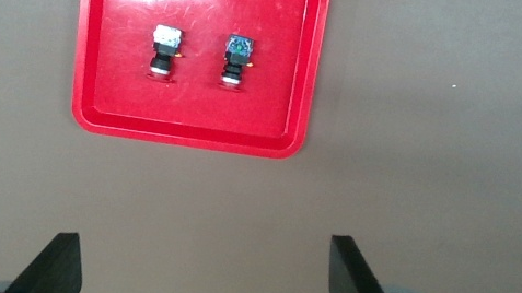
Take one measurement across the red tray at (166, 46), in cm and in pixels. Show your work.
True size ≈ 32.9 cm
Edges: (79, 34), (316, 68)
Apparent size = sqrt((316 - 79)^2 + (68 - 34)^2) = 239 px
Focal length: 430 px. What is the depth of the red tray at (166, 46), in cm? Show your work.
Distance from the camera = focal length * true size / apparent size = 430 * 32.9 / 239 = 59.2 cm
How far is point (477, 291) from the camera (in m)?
0.685
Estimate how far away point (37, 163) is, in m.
0.637
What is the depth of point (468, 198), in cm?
65.7
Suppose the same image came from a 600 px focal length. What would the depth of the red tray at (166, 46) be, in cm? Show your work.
Distance from the camera = focal length * true size / apparent size = 600 * 32.9 / 239 = 82.6 cm
